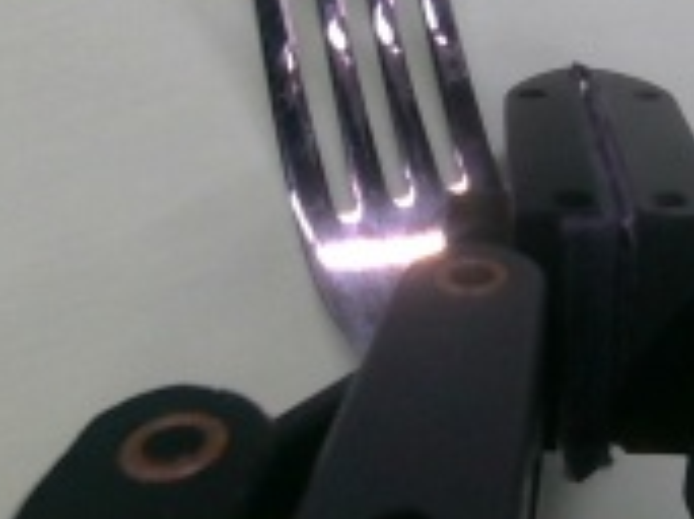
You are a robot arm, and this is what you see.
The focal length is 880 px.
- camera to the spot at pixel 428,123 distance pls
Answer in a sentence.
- The camera sees the spot at pixel 428,123 at a depth of 100 millimeters.
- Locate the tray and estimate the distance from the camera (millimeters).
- I can't spot any tray.
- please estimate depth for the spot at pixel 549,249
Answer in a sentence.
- The distance between the lens and the spot at pixel 549,249 is 81 millimeters.
